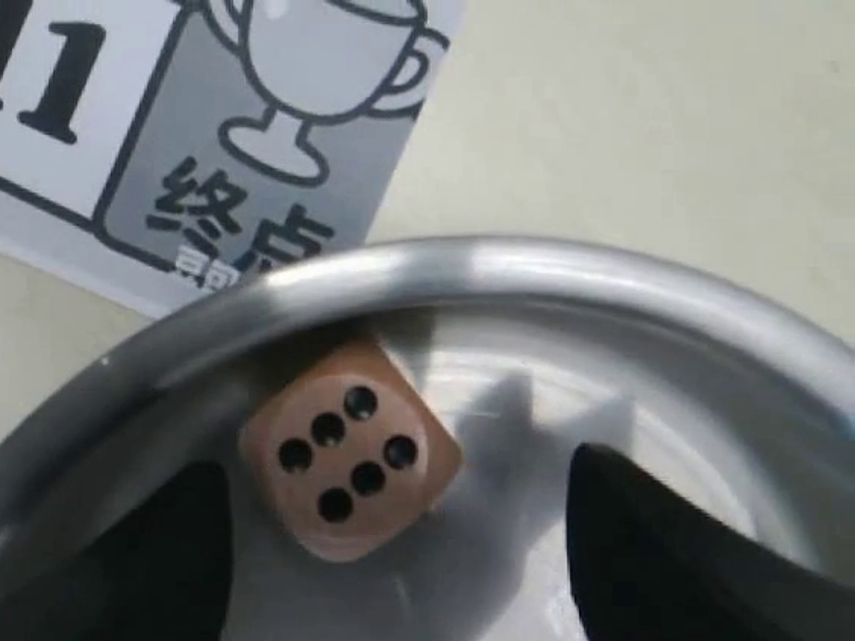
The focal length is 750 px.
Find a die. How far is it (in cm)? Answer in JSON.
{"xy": [347, 453], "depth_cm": 11.6}
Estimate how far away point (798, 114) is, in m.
0.147
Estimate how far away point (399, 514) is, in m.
0.117
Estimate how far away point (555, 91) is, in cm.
14.6
